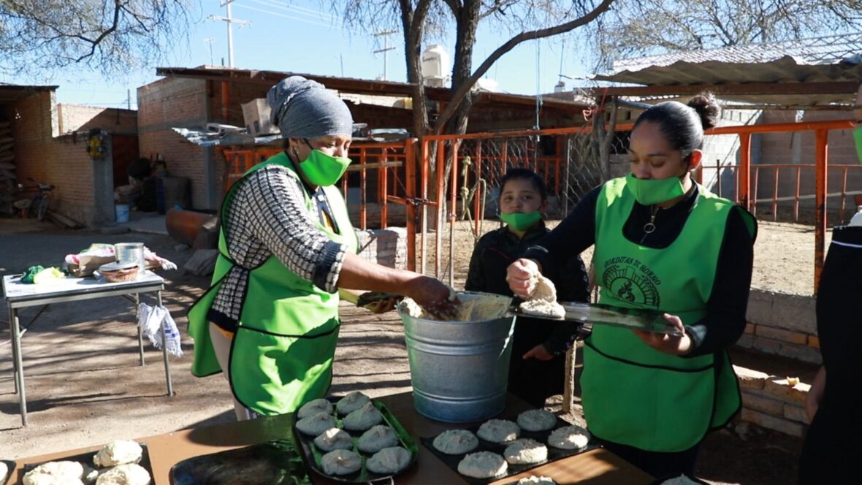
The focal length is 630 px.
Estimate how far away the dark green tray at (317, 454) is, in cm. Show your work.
Edges: (297, 446), (417, 446)
Real size: about 28.2 cm
Size in the image = 417 - 297 = 120 px
Depth = focal length * real size / size in the image = 630 * 28.2 / 120 = 148.1 cm
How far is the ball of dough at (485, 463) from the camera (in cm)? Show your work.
Edges: (457, 467), (508, 465)
Real size: about 11.2 cm
Size in the image = sqrt((508 - 457)^2 + (467 - 465)^2) = 51 px
Depth = focal length * real size / size in the image = 630 * 11.2 / 51 = 138.4 cm
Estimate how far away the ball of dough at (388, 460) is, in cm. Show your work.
Edges: (365, 461), (411, 459)
Real size: about 10.2 cm
Size in the image = sqrt((411 - 365)^2 + (461 - 459)^2) = 46 px
Depth = focal length * real size / size in the image = 630 * 10.2 / 46 = 139.7 cm
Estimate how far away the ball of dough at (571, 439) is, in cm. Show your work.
Edges: (548, 437), (590, 437)
Real size: about 10.2 cm
Size in the image = 590 - 548 = 42 px
Depth = focal length * real size / size in the image = 630 * 10.2 / 42 = 153.0 cm
